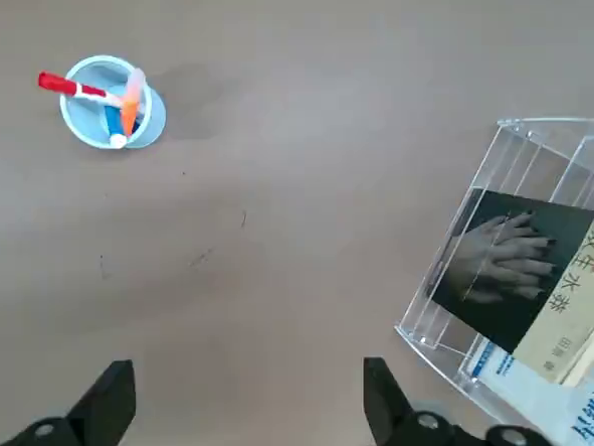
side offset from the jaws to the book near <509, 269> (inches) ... 11 to the right
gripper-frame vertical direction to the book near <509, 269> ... down
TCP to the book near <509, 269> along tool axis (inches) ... 11
